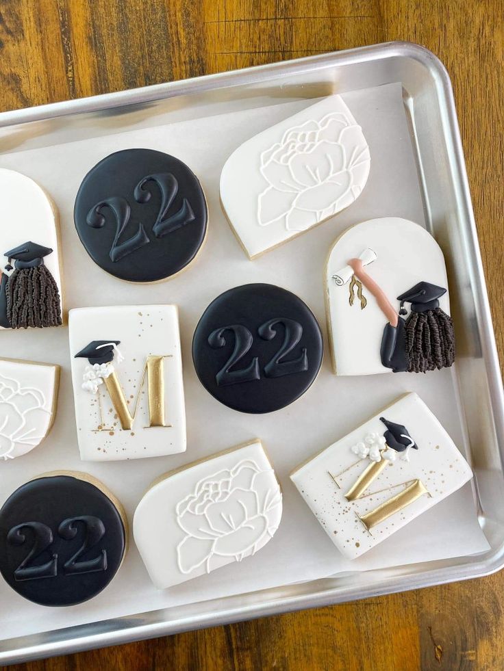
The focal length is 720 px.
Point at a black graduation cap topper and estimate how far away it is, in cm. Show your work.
Location: (422, 297)
Opposite edges: (400, 304), (446, 290)
Span in pixels = sqrt((446 - 400)^2 + (304 - 290)^2) = 48 px
Real span: about 2.7 cm
Depth = focal length * real span / span in pixels = 720 * 2.7 / 48 = 40.5 cm
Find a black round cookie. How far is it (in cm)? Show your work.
Location: (140, 215)
Opposite edges: (101, 161), (181, 268)
Span in pixels = sqrt((181 - 101)^2 + (268 - 161)^2) = 134 px
Real span: about 7.8 cm
Depth = focal length * real span / span in pixels = 720 * 7.8 / 134 = 41.9 cm
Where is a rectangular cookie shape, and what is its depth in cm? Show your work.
Location: (382, 475)
Opposite edges: (316, 518), (446, 433)
Span in pixels = sqrt((446 - 316)^2 + (518 - 433)^2) = 155 px
Real span: about 9.1 cm
Depth = focal length * real span / span in pixels = 720 * 9.1 / 155 = 42.3 cm
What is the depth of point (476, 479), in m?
0.44
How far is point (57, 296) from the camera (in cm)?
42.2
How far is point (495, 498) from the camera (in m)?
0.42
